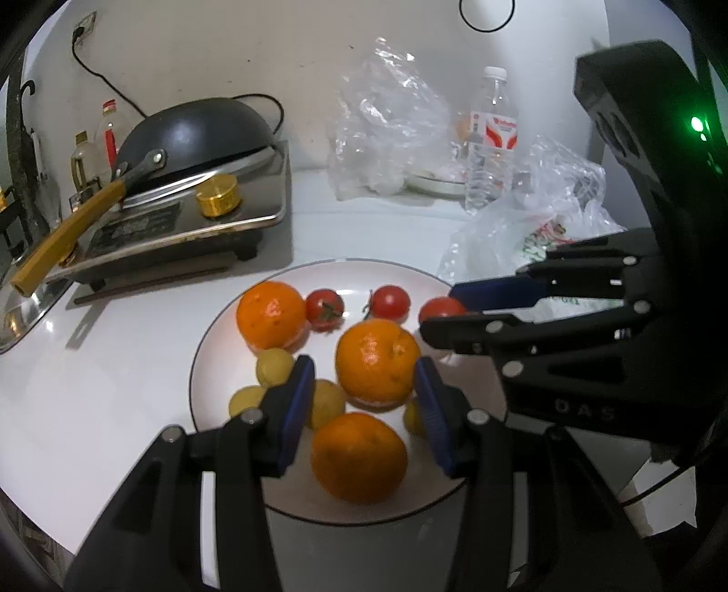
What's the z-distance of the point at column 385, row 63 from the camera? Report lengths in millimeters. around 266 millimeters
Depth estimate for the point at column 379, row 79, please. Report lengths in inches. around 11.6 inches
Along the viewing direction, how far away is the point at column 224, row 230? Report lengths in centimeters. around 20.5 centimeters
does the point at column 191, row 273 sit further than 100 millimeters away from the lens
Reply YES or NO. YES
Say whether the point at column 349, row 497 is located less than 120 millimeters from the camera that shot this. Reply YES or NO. YES
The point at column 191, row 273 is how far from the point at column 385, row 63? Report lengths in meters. around 0.345 meters
